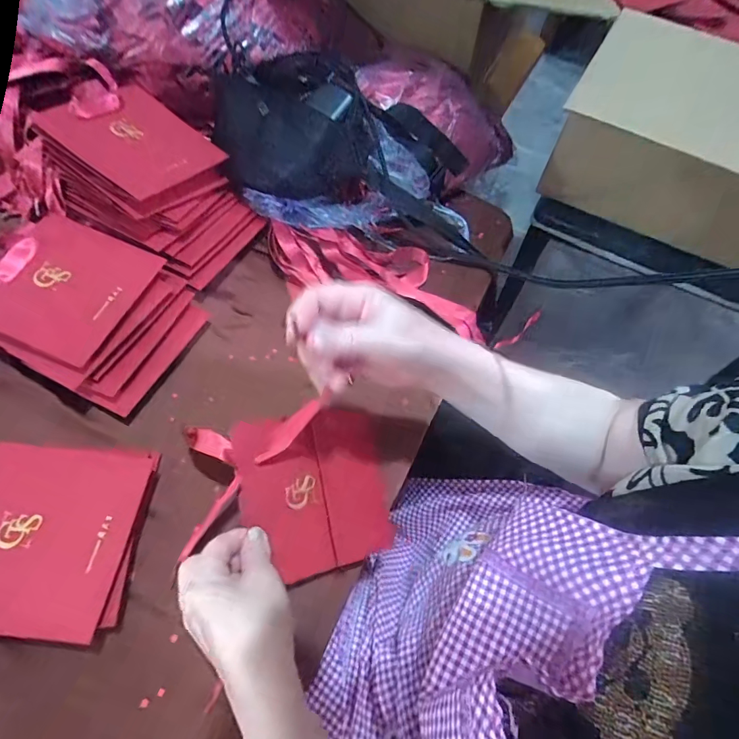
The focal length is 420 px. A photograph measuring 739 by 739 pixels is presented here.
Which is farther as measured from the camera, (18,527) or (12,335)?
(12,335)

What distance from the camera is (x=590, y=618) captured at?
0.23 metres

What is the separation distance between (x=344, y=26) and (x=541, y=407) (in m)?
0.71

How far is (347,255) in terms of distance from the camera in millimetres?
511

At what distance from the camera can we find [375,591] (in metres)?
0.43

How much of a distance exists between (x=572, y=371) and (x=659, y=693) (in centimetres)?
97.2

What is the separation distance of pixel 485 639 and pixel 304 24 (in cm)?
79.6

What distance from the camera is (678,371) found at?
102.0cm

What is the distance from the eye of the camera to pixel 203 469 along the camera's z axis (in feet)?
1.33

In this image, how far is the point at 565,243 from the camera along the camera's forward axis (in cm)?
72.1

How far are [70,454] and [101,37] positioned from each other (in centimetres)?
52.6

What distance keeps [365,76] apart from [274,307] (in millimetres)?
326

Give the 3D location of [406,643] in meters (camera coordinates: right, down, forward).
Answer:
(0.031, 0.235, 0.361)

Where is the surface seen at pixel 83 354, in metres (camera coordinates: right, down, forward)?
(-0.276, -0.014, 0.407)

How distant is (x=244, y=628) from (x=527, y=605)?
0.592 ft

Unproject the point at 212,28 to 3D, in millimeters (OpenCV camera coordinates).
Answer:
(-212, -460, 568)

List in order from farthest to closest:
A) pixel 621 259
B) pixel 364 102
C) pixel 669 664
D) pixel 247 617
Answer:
1. pixel 621 259
2. pixel 364 102
3. pixel 247 617
4. pixel 669 664

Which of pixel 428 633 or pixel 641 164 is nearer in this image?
pixel 428 633

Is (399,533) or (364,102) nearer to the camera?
(399,533)

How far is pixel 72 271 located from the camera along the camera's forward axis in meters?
0.43

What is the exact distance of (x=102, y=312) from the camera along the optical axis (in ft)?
1.39

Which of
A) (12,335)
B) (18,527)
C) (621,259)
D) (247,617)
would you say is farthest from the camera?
(621,259)

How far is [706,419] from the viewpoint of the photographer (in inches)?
10.68
